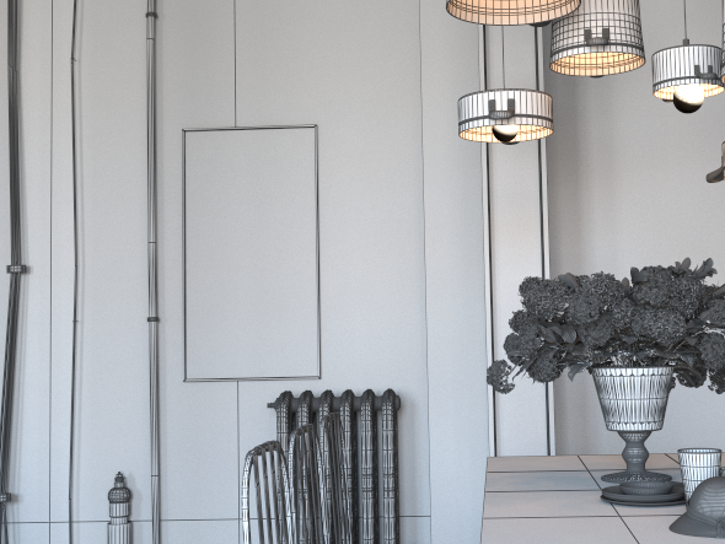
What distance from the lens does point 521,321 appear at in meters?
3.23

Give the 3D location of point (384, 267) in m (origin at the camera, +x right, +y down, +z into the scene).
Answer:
(0.11, -0.03, 5.69)

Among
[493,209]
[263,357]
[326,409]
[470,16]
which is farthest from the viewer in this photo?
[263,357]

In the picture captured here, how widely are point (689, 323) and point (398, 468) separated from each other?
284cm

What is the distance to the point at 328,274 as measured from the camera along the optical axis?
5.72 m

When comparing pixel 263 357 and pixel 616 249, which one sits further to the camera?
pixel 263 357

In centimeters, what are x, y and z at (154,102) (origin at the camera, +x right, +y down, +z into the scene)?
(-109, -90, 584)

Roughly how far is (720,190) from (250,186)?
2425 millimetres

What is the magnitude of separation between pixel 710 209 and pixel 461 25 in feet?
5.16

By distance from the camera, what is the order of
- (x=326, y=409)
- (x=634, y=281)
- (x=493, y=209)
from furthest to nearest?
(x=326, y=409)
(x=493, y=209)
(x=634, y=281)

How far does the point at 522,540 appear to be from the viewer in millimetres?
2227

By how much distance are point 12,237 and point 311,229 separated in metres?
1.58

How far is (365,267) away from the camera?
5.70 metres

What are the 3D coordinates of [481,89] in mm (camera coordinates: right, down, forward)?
(548, -846, 4993)

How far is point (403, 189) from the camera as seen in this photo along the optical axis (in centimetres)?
570

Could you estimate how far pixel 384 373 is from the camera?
566 centimetres

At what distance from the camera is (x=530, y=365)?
10.1ft

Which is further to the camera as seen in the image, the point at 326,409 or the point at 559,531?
the point at 326,409

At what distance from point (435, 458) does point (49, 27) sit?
3090 millimetres

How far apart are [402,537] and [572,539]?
3478 millimetres

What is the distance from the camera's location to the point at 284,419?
537 centimetres

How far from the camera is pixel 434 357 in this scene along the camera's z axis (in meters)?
5.46

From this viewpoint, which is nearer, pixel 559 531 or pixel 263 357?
pixel 559 531
